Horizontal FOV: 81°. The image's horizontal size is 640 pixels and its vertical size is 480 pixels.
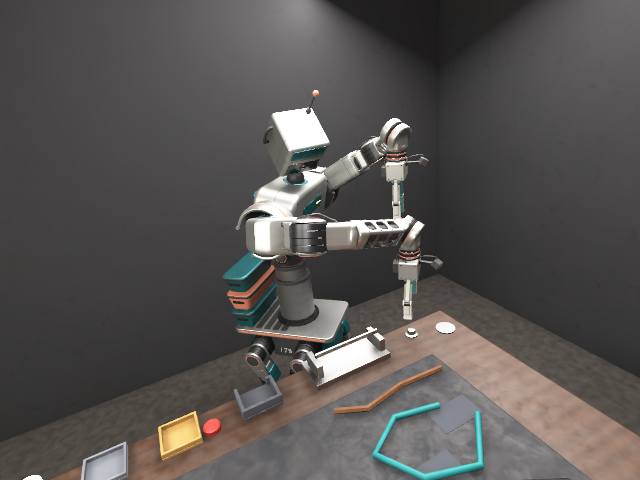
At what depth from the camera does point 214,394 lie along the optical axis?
2.11 m

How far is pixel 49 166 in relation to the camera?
171.6 cm

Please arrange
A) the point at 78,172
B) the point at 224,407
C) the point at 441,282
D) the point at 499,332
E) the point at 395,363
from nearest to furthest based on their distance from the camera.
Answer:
the point at 224,407 < the point at 395,363 < the point at 78,172 < the point at 499,332 < the point at 441,282

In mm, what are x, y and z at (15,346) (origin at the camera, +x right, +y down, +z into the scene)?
(-1533, 536, 1870)

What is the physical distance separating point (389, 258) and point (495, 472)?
204.5cm

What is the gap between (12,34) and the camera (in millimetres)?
1532

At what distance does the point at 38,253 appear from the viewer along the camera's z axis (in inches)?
70.76

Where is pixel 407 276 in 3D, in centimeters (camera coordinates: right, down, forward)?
(26.6, 11.1, 113.0)

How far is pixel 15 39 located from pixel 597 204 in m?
2.73

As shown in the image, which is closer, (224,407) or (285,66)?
(224,407)

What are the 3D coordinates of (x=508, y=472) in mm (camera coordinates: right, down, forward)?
(402, 496, 792)

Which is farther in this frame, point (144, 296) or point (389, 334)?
point (144, 296)

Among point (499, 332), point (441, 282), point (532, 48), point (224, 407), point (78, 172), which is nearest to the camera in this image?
point (224, 407)

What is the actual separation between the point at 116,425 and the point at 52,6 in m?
2.02

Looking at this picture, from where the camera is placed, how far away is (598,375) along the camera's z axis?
1921mm

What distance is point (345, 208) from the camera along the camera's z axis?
2.50m

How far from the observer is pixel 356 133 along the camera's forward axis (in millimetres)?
2370

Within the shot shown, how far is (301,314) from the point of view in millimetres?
1672

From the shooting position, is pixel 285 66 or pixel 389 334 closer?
pixel 389 334

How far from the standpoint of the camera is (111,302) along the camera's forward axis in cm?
201.2

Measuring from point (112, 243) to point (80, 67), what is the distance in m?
0.83

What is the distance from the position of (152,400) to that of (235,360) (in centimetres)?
50.7

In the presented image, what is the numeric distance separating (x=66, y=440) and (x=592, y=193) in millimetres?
2959
